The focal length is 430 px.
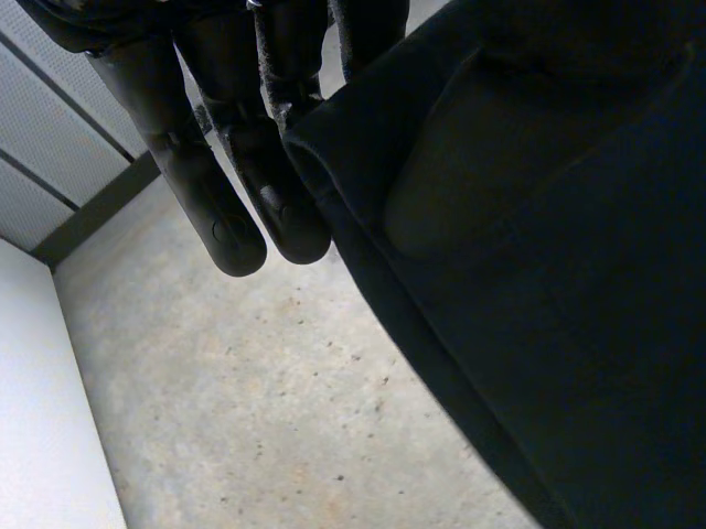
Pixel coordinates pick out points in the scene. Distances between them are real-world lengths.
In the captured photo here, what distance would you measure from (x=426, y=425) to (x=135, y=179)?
4.083 ft

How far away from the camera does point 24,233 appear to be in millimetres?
1263

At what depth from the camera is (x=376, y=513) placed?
0.533 m

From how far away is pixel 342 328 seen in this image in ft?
2.333

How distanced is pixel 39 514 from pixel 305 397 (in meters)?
0.406

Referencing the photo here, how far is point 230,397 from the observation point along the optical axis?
75.3 centimetres

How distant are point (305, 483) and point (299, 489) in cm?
1.2

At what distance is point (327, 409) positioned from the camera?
64.4 centimetres

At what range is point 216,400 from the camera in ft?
2.504

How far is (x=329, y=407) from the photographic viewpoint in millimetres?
644

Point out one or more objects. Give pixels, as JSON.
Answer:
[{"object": "garment", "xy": [530, 277]}]

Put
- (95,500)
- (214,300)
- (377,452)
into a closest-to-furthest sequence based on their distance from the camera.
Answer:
(377,452) < (95,500) < (214,300)

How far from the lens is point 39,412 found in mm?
780

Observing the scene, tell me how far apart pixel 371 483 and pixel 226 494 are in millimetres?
243

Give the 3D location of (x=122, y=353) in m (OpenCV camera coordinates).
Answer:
(-0.518, 0.191, 0.964)

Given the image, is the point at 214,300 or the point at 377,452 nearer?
the point at 377,452

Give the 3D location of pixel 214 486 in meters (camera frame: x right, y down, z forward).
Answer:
(-0.217, 0.340, 0.668)

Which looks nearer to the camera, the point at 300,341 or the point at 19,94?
the point at 300,341
